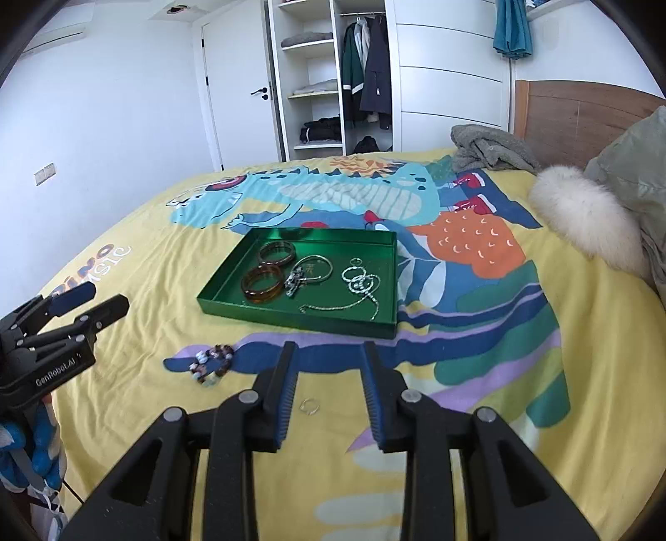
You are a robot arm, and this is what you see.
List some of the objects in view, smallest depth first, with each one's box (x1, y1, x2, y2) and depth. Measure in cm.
- beaded bracelet: [189, 345, 234, 386], 30.0 cm
- brown bangle bracelet: [241, 264, 284, 303], 39.3 cm
- green metal tray: [197, 228, 397, 338], 41.1 cm
- silver bangle bracelet: [284, 254, 333, 298], 41.8 cm
- brown bangle bracelet: [258, 241, 296, 266], 49.7 cm
- gray towel: [451, 124, 540, 174], 61.8 cm
- dark jacket: [341, 23, 367, 123], 120.8 cm
- dark jacket: [360, 16, 392, 114], 121.7 cm
- gray towel: [293, 78, 338, 95], 135.2 cm
- black bag: [353, 136, 380, 154], 158.9 cm

